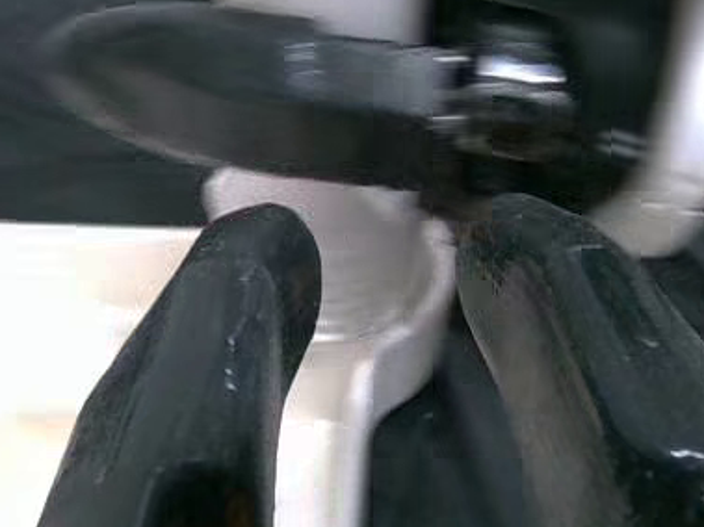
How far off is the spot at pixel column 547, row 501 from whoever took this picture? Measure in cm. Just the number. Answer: 7.6
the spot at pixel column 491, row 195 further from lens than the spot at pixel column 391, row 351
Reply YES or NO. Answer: NO
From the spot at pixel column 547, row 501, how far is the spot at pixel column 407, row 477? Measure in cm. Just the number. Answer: 12.8
